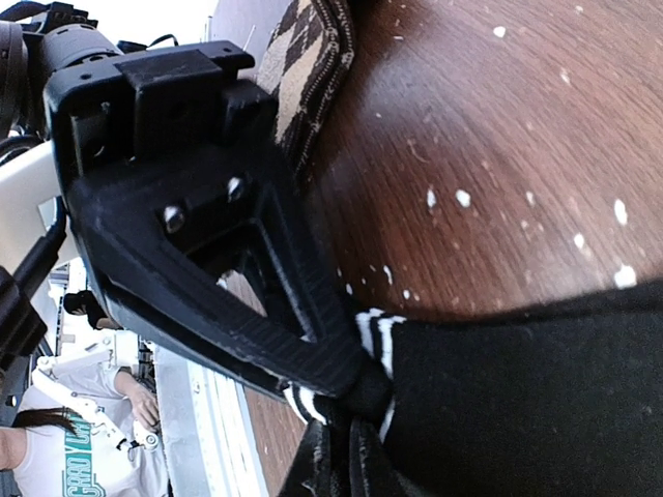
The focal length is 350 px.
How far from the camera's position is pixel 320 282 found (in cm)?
9.8

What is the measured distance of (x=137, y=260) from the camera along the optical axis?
0.074 meters

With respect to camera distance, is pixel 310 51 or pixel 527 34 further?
pixel 310 51

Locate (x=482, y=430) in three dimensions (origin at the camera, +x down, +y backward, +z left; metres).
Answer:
(0.038, -0.061, -0.030)

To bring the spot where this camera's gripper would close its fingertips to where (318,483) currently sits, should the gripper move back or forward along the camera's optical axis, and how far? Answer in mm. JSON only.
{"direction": "back", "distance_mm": 30}

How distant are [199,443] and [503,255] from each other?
310mm

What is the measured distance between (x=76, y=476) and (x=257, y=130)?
119.6 centimetres

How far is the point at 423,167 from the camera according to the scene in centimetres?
8.6

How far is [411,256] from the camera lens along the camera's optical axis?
8.8 centimetres

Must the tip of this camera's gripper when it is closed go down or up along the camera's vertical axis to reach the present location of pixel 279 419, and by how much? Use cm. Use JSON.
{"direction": "down", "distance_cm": 2.3}

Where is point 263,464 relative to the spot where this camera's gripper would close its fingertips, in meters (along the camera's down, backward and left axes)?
(0.060, -0.065, 0.040)

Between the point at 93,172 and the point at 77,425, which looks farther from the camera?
the point at 77,425

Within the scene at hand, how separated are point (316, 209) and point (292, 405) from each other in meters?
0.070

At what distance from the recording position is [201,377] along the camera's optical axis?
0.249 meters

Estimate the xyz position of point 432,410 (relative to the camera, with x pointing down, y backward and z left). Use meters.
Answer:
(0.038, -0.072, -0.022)

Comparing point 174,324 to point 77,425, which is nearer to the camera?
point 174,324

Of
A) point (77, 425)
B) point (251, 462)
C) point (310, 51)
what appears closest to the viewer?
point (310, 51)

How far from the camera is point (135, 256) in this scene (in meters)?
0.074

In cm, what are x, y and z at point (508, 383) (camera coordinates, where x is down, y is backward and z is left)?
(2.6, -5.8, -3.3)

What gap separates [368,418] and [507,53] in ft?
0.314

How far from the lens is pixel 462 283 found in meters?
0.074

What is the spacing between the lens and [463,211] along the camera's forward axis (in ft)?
0.247

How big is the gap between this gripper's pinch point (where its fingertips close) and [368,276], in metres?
0.047

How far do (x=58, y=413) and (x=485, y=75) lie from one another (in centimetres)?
123.4

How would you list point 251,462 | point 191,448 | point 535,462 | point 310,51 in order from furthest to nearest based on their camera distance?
point 191,448, point 251,462, point 310,51, point 535,462

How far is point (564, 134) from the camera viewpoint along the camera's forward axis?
2.16 inches
